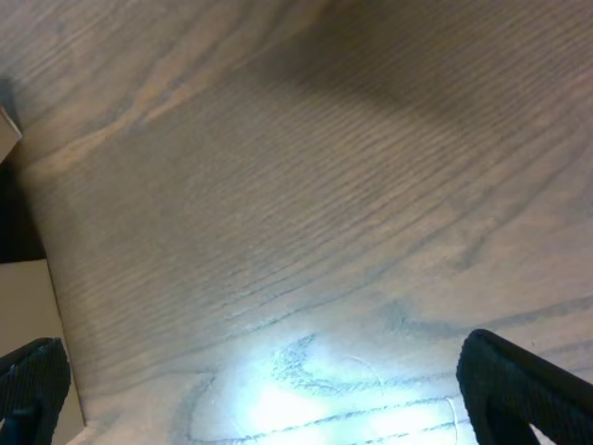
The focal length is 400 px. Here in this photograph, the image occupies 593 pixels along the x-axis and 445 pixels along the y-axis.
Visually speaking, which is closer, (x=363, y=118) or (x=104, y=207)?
(x=363, y=118)

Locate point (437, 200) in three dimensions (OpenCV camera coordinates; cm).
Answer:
(8.4, -1.3, 24.8)

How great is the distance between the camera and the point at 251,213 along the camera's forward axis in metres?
0.265

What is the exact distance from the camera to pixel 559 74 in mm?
237

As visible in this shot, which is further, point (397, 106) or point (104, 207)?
point (104, 207)

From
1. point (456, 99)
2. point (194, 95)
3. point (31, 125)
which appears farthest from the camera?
point (31, 125)

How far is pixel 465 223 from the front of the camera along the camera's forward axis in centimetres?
24.7

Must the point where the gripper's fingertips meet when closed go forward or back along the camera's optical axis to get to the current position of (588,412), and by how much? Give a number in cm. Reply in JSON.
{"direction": "back", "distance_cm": 3.0}

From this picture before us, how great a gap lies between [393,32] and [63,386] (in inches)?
9.81

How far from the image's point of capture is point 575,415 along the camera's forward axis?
6.6cm

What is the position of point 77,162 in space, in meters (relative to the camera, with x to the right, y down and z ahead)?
(-0.163, -0.045, 0.284)

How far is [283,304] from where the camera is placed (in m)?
0.264

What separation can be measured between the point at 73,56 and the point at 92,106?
0.042 meters

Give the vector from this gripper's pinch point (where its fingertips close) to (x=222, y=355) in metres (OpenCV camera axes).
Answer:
(-0.042, 0.057, 0.177)

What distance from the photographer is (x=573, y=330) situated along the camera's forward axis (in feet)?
0.787

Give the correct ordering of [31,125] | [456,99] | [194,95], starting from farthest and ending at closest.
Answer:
[31,125]
[194,95]
[456,99]

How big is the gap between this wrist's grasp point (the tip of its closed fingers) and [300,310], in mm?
170

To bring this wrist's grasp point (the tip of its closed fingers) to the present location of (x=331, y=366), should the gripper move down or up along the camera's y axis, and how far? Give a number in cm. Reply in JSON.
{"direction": "down", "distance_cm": 5.8}

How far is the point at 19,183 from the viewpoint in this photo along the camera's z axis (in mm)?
292

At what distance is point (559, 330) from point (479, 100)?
139 millimetres

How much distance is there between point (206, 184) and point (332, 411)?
6.69 inches

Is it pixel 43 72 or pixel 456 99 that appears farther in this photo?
pixel 43 72

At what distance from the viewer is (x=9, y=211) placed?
0.965ft

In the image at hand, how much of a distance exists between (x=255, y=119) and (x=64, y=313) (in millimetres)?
204

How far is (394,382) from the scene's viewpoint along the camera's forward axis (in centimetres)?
25.5

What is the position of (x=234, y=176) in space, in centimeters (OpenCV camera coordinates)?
(-4.2, -3.1, 26.6)

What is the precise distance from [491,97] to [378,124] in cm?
6.4
